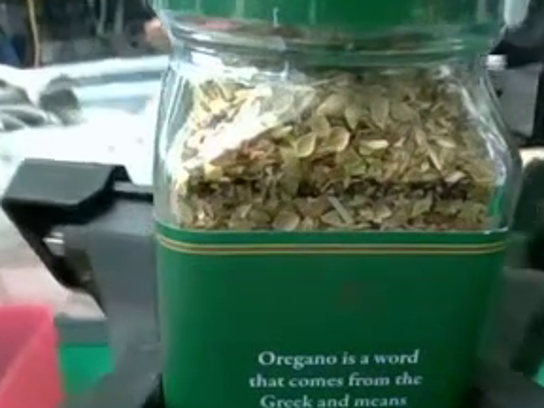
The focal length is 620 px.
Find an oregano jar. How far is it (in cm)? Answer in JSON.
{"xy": [335, 259], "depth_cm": 7.3}
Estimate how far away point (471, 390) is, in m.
0.08
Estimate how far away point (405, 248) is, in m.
0.07
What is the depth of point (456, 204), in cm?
7.1
